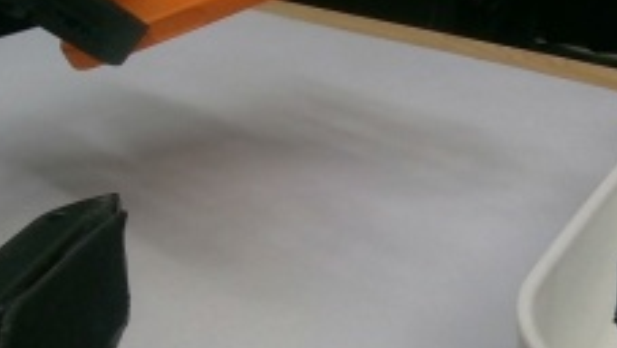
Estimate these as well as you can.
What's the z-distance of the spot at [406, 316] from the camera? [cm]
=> Around 23.7 cm
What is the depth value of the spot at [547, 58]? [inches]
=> Around 20.7 in
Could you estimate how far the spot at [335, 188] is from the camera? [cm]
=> Around 32.0 cm
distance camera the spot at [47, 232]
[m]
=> Around 0.079 m
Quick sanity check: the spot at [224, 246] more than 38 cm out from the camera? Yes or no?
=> No
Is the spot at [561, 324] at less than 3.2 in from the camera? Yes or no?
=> No
